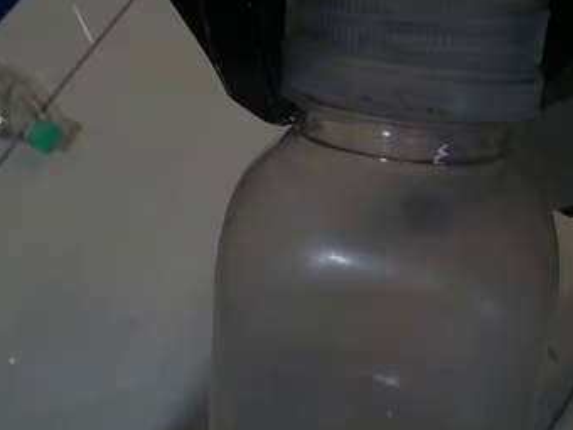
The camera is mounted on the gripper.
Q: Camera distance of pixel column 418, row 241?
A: Roughly 0.089 metres from the viewpoint.
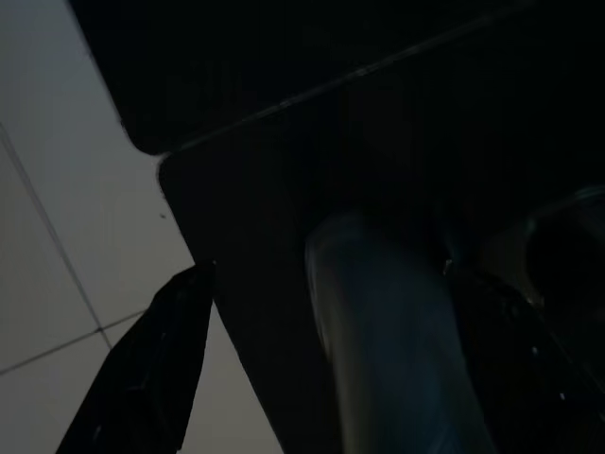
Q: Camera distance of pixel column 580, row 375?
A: Roughly 0.063 metres from the viewpoint.
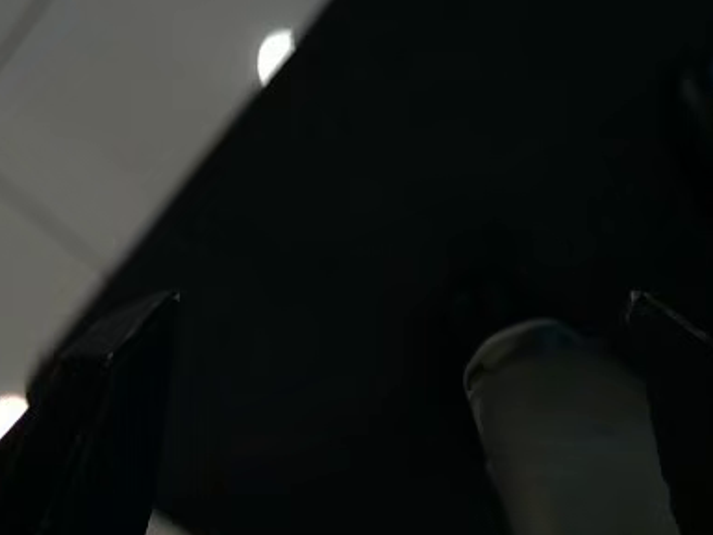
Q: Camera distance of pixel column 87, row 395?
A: Roughly 0.078 metres from the viewpoint.
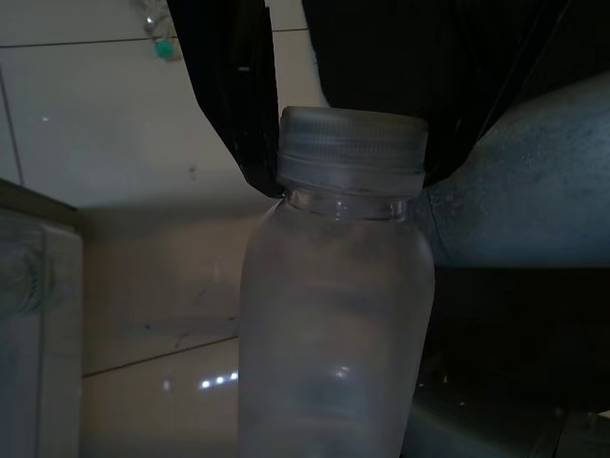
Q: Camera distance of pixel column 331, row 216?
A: Roughly 0.092 metres from the viewpoint.
